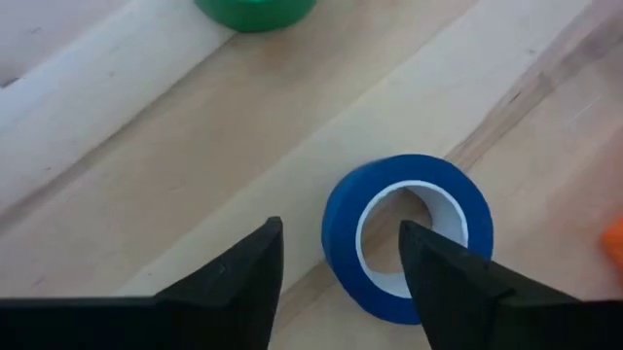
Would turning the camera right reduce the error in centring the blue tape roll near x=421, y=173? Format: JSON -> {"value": "yes"}
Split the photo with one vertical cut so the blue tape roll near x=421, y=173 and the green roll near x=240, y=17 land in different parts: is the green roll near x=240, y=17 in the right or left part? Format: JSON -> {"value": "left"}
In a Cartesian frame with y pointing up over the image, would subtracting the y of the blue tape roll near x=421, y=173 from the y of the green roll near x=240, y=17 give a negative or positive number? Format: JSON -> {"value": "positive"}
